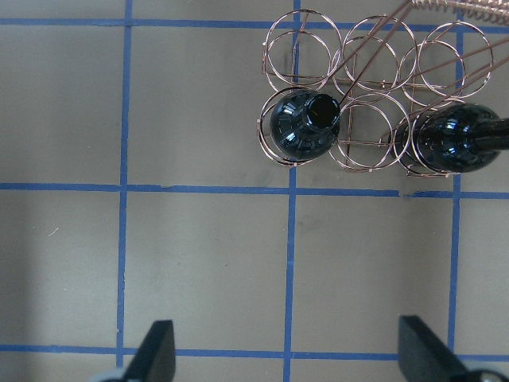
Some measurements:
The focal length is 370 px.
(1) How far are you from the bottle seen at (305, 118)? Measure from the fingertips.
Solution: Close to 6.6 inches.
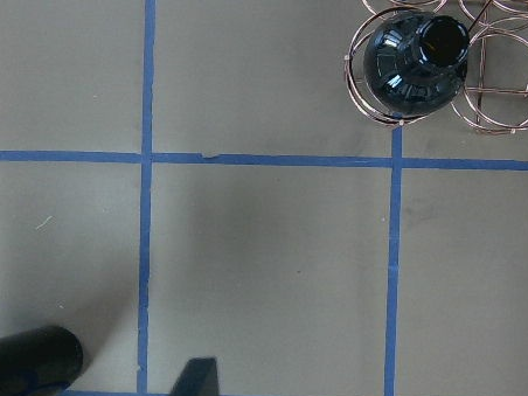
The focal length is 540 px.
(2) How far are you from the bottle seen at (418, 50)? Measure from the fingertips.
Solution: Close to 6.5 inches.
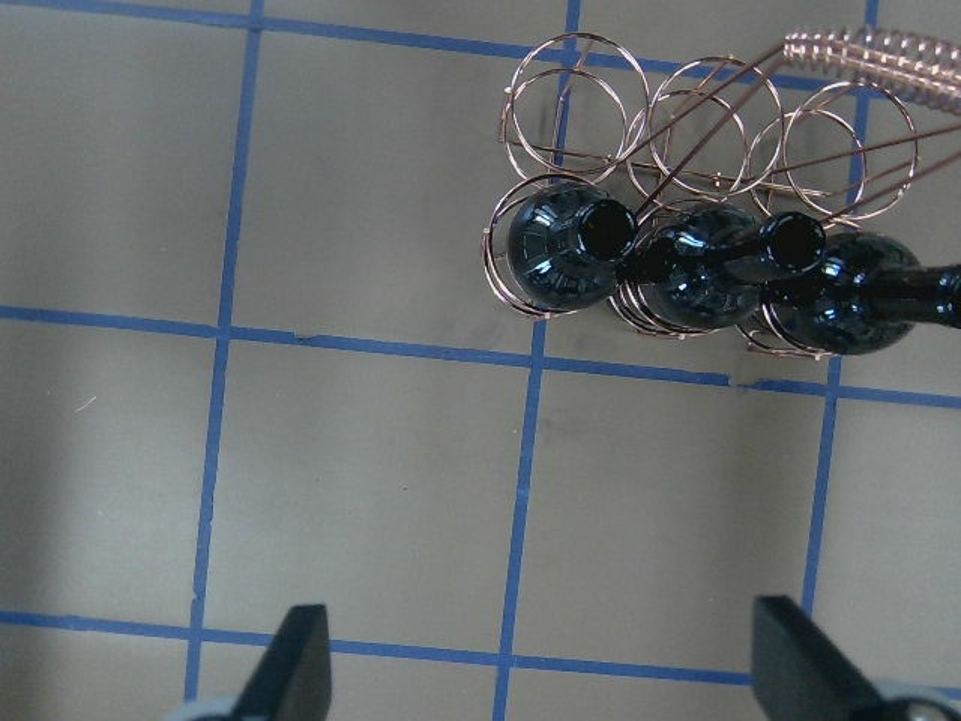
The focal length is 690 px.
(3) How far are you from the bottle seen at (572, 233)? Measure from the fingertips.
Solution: Close to 7.0 inches.
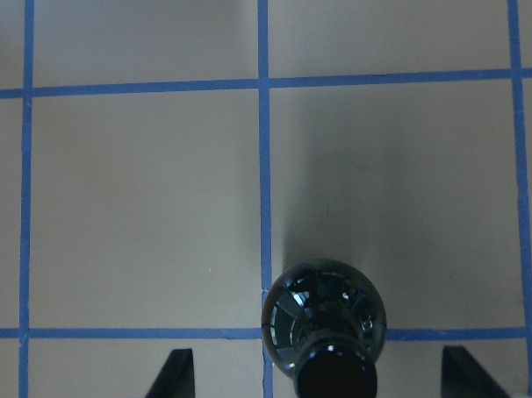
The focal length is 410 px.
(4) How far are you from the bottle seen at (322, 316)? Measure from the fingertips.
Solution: Close to 1.0 inches.
